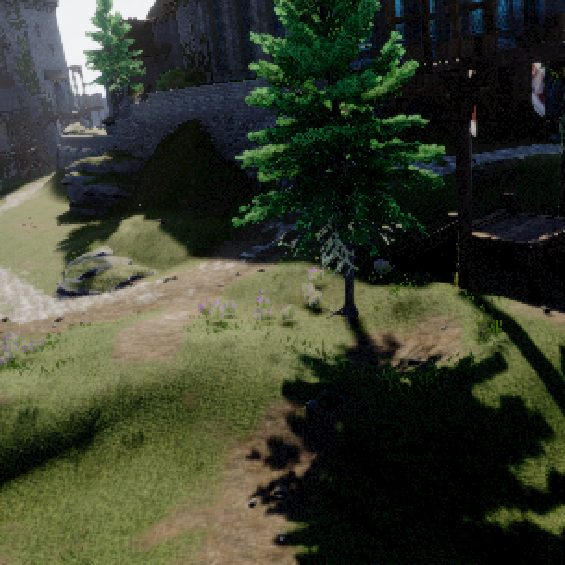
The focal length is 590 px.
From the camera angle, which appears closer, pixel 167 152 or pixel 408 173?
pixel 408 173

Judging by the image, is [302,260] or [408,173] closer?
[408,173]

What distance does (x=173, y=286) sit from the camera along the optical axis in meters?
24.4

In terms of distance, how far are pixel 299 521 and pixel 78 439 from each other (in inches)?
232

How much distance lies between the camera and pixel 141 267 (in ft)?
89.4

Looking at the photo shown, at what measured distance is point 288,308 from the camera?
1902 cm

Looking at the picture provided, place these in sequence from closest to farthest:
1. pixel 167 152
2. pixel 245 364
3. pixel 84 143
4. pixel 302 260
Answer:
pixel 245 364 → pixel 302 260 → pixel 167 152 → pixel 84 143

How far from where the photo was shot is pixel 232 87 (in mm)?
32341

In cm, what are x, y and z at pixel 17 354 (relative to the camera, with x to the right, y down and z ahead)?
(-824, 221, 1759)

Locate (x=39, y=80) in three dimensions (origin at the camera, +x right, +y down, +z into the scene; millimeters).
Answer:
(-31143, -25833, 71496)

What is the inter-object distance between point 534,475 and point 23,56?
2996 inches

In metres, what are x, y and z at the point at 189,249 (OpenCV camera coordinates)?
(-4.64, -1.67, 28.47)

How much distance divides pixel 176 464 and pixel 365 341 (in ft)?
20.8

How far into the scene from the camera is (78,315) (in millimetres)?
22999

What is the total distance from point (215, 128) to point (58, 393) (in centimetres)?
2305

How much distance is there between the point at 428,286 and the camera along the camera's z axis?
1879 centimetres

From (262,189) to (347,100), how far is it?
1610cm

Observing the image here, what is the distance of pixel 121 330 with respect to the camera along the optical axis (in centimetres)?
1912

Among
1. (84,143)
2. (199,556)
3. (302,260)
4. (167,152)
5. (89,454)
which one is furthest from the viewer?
(84,143)

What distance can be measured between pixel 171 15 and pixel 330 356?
41170mm

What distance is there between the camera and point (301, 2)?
604 inches

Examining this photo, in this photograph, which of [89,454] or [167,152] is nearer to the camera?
[89,454]

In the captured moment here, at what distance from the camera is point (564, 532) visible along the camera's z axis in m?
10.6
